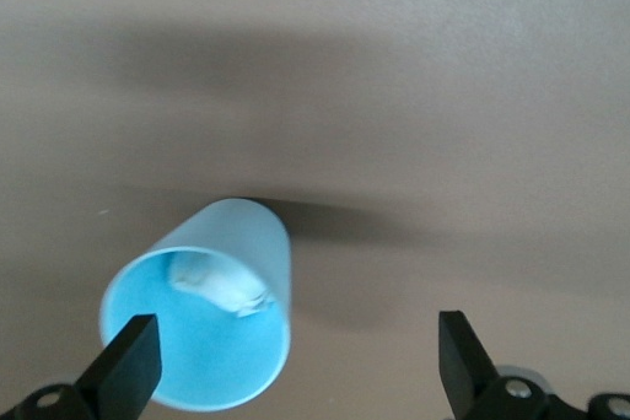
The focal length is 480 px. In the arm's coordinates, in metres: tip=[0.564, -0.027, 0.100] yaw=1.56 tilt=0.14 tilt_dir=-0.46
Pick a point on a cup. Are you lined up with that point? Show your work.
Cup: pixel (209, 306)
Spot straight below the gripper: (321, 210)
Gap right in the image: about -0.060 m
Gap up in the image: about -0.046 m
Image right, in the arm's axes = (cos(yaw), sin(yaw)) = (cos(1.56), sin(1.56)) = (0.011, 1.000)
Image up, in the arm's axes = (-sin(yaw), cos(yaw)) = (-1.000, 0.011)
Move = gap right * image right + gap up * image up = -0.060 * (0.011, 1.000) + (-0.046) * (-1.000, 0.011) = (0.045, -0.061) m
Goal = tip + move = (0.564, -0.027) + (0.045, -0.061) = (0.609, -0.088) m
Length of the move = sqrt(0.045^2 + (-0.061)^2) = 0.076 m
Lined up (within 0.02 m)? 0.076 >= 0.02, so no
